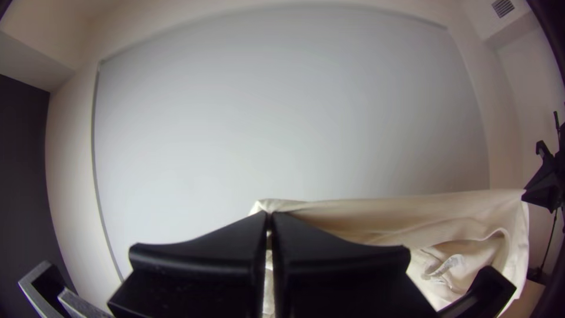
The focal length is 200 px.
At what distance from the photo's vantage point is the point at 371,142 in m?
0.594

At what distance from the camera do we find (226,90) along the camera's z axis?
0.616 meters

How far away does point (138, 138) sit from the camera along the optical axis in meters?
0.623

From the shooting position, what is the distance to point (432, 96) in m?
0.590

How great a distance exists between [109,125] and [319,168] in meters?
0.816

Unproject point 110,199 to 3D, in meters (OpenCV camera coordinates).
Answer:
(-0.629, 0.147, 0.621)

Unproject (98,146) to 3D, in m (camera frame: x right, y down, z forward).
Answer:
(-0.709, -0.068, 0.628)

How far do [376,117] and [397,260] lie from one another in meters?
0.667

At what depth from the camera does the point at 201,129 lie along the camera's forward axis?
0.616 metres

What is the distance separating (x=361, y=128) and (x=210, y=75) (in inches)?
20.64

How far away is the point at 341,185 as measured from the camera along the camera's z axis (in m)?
0.591

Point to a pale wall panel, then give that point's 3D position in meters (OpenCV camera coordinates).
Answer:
(282, 106), at (0.045, -0.173, 0.608)

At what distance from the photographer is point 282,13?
0.612 m

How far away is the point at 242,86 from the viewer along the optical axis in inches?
24.18

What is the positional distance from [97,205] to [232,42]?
849 millimetres

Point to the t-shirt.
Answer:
(412,218)
